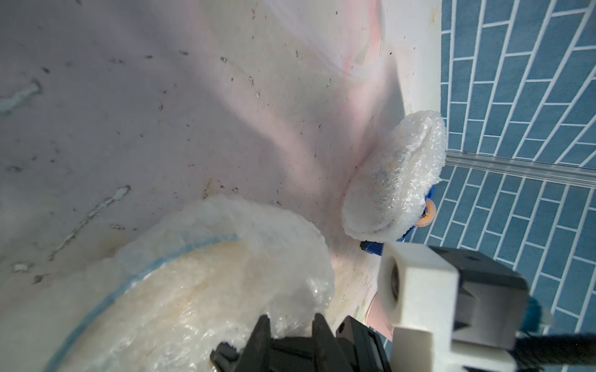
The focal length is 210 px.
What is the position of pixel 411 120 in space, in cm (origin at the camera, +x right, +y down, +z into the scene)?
(14.0, -8.4, 24.5)

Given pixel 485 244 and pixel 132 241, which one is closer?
pixel 132 241

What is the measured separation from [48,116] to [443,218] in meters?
0.855

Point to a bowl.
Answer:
(200, 283)

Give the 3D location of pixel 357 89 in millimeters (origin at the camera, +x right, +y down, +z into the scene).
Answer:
(72, -112, 232)

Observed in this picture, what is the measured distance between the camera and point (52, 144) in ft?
0.277

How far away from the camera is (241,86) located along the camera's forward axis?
0.134m

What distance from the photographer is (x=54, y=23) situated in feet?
0.252

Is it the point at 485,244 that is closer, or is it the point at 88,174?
the point at 88,174

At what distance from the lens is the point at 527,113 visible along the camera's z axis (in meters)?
0.468

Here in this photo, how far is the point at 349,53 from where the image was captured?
0.203m

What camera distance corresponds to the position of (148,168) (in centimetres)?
11.1

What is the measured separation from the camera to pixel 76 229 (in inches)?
3.81

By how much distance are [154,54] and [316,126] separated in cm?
13.2

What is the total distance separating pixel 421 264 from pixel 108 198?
0.146m

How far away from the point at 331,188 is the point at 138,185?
192 millimetres

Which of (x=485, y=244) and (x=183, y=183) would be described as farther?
(x=485, y=244)

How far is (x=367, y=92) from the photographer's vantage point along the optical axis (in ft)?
0.820
